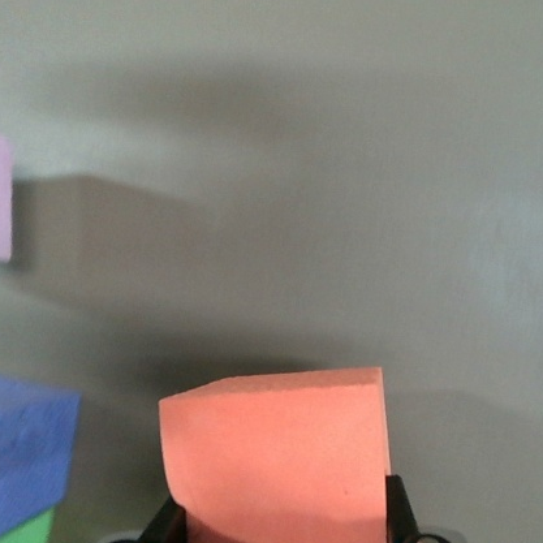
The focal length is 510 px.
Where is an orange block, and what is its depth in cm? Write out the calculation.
Location: (276, 457)
Edge pixels: (187, 507), (384, 494)
Size in the image = √((384 − 187)² + (507 − 494)²) = 197 px
Physical size ≈ 5.1 cm
Depth = focal length × physical size / size in the image = 510 × 5.1 / 197 = 13.2 cm
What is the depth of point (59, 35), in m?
0.276
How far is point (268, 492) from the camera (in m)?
0.126
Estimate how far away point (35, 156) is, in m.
0.278
